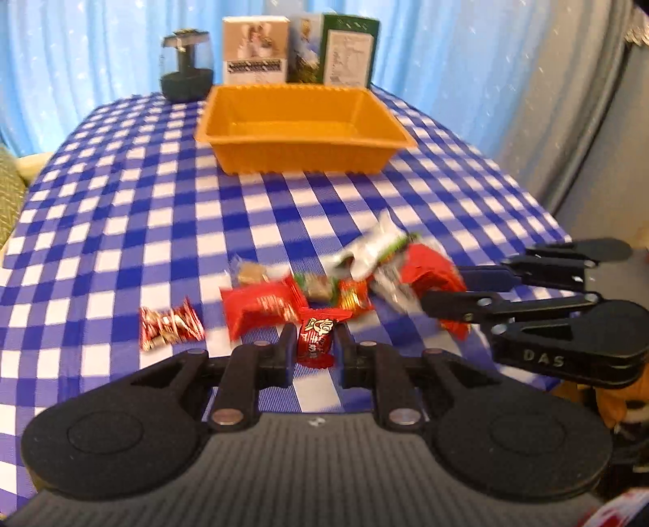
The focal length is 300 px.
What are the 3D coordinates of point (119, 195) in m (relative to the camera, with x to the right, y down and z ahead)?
(-0.253, -0.078, 0.323)

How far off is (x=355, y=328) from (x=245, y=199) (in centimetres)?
19.5

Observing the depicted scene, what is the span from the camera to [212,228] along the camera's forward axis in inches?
11.84

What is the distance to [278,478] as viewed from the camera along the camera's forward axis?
0.139 feet

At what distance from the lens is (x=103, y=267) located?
24.7cm

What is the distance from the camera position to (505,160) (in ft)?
3.564

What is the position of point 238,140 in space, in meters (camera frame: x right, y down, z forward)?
(-0.085, -0.126, 0.307)

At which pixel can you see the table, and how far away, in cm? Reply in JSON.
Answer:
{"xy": [122, 243], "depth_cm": 27.1}

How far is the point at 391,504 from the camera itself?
36 mm

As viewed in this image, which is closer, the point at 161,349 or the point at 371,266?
the point at 161,349

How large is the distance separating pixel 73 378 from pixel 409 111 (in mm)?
743

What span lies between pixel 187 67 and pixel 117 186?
370 mm

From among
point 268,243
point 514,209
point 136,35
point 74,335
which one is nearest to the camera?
point 74,335

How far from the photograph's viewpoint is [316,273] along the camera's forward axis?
27.4cm

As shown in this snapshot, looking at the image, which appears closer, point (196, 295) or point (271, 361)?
point (271, 361)

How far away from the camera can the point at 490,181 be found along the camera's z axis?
442mm

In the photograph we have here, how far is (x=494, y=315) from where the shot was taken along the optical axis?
13.6 cm

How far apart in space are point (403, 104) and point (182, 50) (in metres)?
0.526
